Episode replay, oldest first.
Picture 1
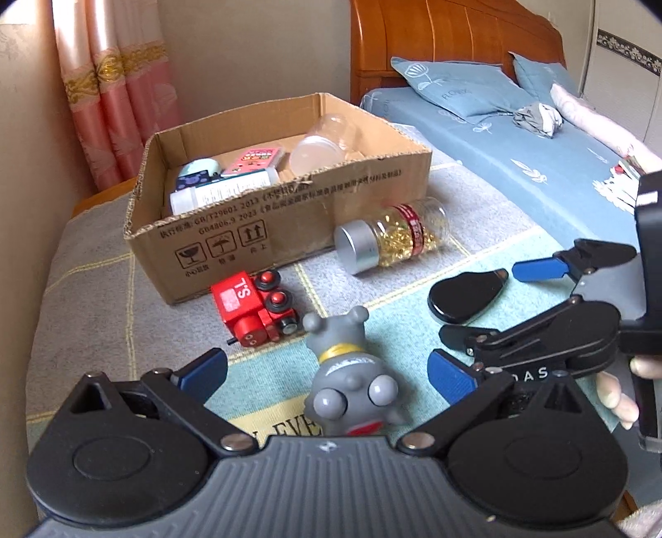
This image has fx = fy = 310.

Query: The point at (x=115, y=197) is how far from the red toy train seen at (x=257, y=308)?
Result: 33.2 centimetres.
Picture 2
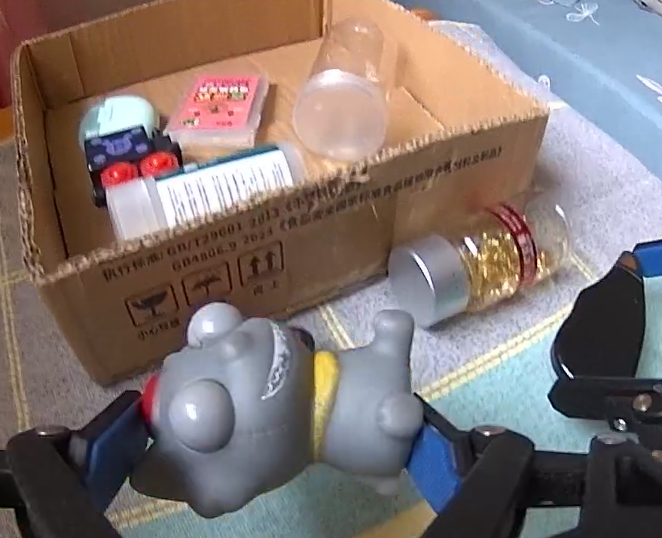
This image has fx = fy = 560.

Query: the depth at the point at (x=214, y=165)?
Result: 22.6 centimetres.
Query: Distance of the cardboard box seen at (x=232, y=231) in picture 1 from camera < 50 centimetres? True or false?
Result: True.
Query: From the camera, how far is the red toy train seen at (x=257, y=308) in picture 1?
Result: 20.0 centimetres.
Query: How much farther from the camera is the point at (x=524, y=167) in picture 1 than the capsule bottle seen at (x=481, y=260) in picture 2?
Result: 38.8 centimetres.
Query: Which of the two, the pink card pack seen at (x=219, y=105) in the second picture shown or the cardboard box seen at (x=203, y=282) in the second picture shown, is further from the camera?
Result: The pink card pack.
